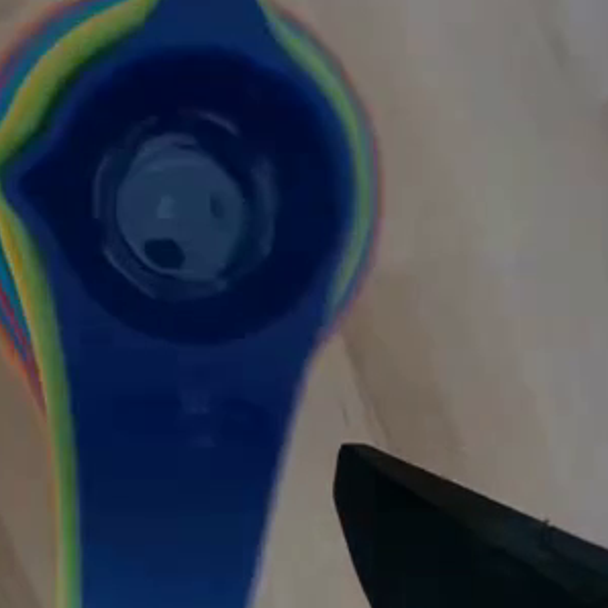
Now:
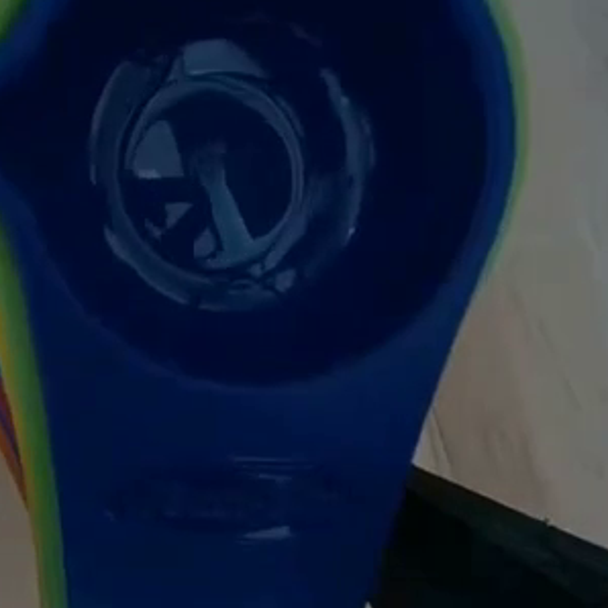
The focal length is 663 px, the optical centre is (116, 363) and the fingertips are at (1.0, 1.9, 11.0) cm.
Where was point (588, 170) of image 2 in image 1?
[484, 183]
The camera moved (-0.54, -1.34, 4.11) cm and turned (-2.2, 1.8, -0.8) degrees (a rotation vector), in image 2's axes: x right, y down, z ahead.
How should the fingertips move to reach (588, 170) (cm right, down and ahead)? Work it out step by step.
In image 1: (484, 183)
Lens distortion: small
With the camera's turn undone = (484, 183) rotated by (2.2, -1.8, 0.8) degrees = (464, 164)
Shift in x = 464 - 588 = -124 px
Pixels from centre = 464 - 116 = 348 px
Depth = (focal length * move right - pixels from centre * move ahead) / shift = (663 * (-0.54) - 348 * 4.11) / (-124) = (-358.02 - 1430.28) / (-124) = -1788.3 / (-124) = 14.4 cm
Right of the camera ≈ 10.4 cm
Down from the camera ≈ -4.3 cm
From the fingertips = (right, down, depth) - fingertips = (10.4, -4.3, 14.4) - (1.0, 1.9, 11.0) = (9.4, -6.2, 3.4) cm
Would closing now pinch that exact spot? no
